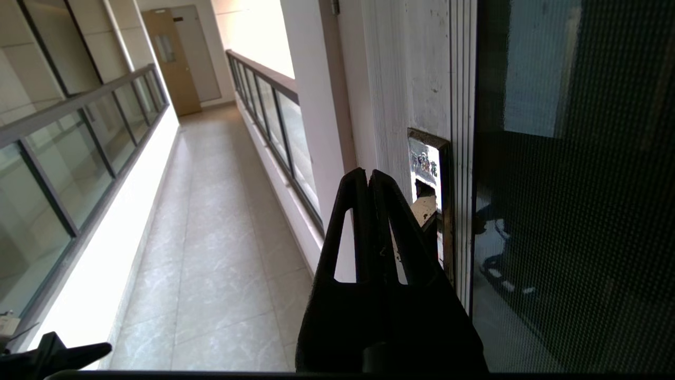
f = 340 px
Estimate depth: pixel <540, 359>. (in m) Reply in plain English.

Measured from the camera, pixel <540, 359> is 0.385 m away.

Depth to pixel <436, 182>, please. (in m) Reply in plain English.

Pixel <436, 182> sits 0.458 m from the camera.

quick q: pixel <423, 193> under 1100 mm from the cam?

Yes

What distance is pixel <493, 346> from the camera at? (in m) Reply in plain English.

The z-distance from the camera to pixel <493, 346> is 0.461 m.

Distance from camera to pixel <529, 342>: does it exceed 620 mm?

No

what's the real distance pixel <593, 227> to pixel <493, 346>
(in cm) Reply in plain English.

The segment joining pixel <593, 227> and pixel <493, 346> has a length of 26.7 cm.

